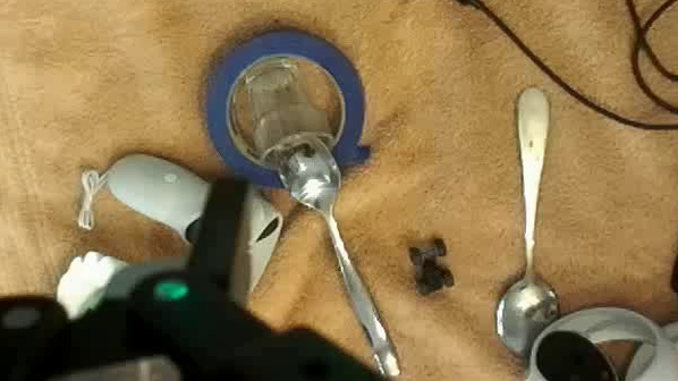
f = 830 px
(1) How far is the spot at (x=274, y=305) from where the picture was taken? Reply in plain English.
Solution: Approximately 614 millimetres.
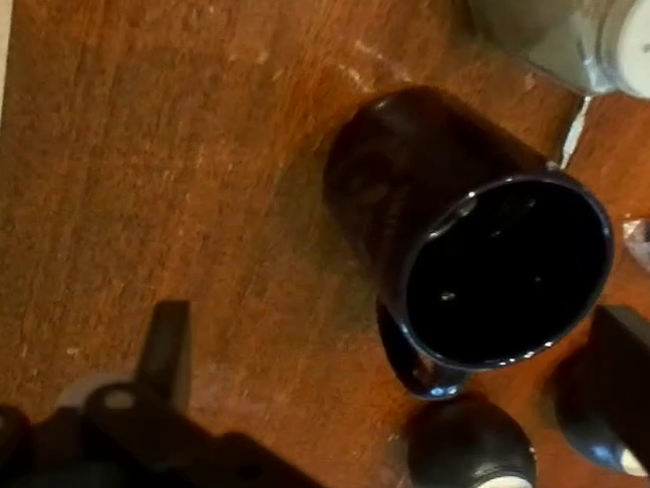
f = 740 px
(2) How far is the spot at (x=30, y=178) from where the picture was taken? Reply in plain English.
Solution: Approximately 299 millimetres.
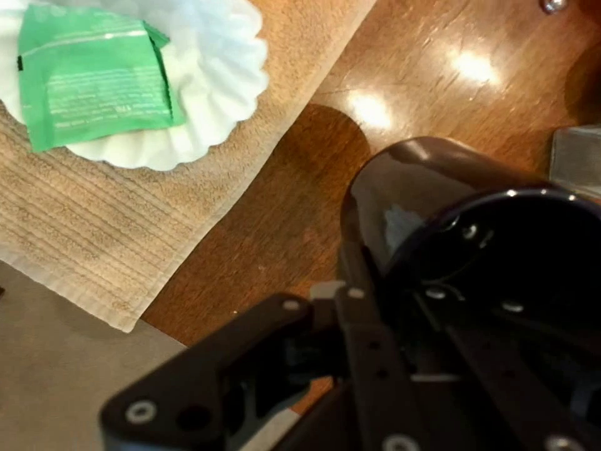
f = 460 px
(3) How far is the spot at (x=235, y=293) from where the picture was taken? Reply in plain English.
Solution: Approximately 366 millimetres.
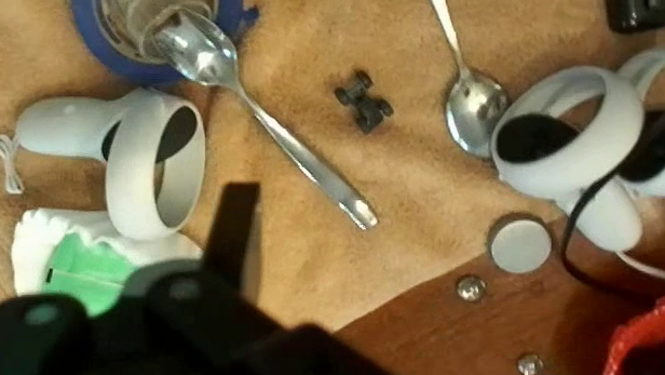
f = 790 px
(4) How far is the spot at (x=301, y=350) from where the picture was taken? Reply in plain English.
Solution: Approximately 95 millimetres.
